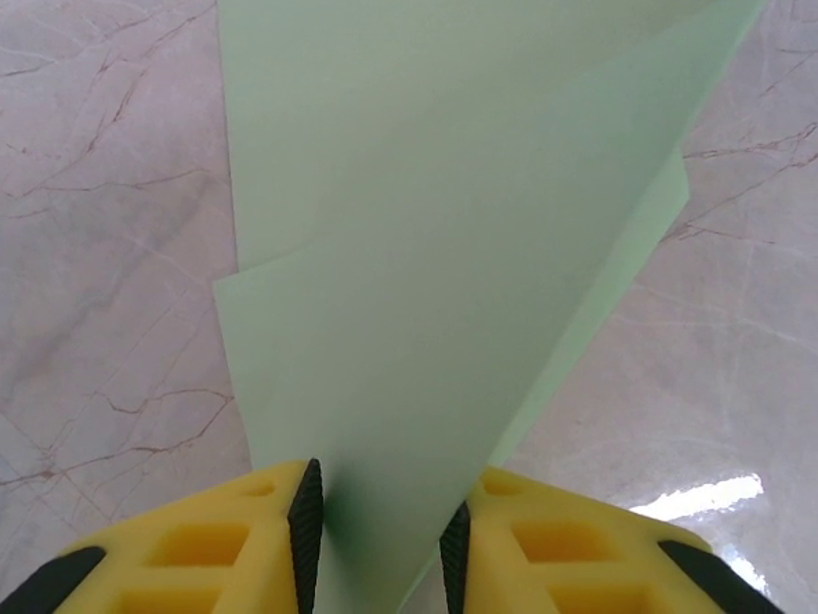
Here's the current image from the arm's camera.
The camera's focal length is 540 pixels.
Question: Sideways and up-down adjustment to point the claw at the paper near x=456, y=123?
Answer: 1.7 centimeters right, 5.2 centimeters up.

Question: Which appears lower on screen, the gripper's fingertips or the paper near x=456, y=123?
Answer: The gripper's fingertips.

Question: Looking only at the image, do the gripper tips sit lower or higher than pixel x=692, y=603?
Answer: Higher.

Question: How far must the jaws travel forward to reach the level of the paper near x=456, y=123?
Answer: 5.3 centimeters.

